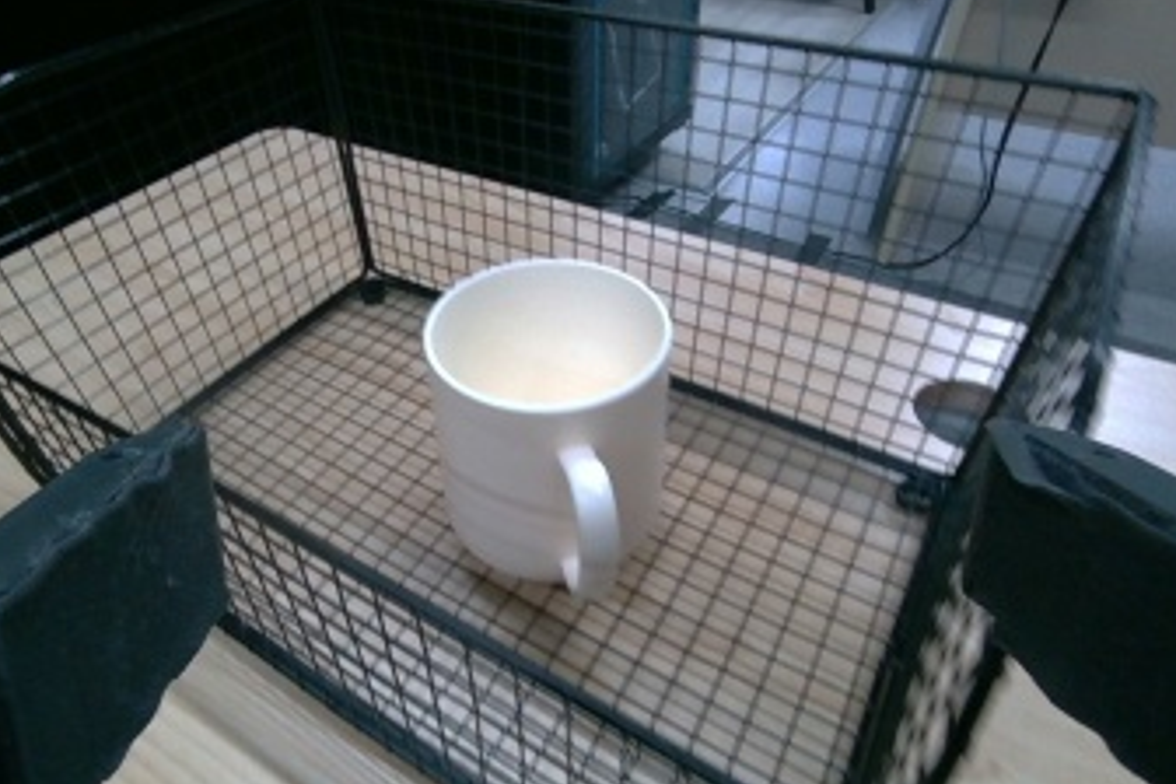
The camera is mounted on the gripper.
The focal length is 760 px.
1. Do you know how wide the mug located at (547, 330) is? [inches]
2.8 inches
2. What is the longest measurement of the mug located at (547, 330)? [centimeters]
11.5 centimeters
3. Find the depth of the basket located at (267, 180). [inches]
22.4 inches
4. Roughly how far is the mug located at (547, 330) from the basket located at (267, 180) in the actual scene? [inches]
14.5 inches
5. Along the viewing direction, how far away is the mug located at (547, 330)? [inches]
11.5 inches
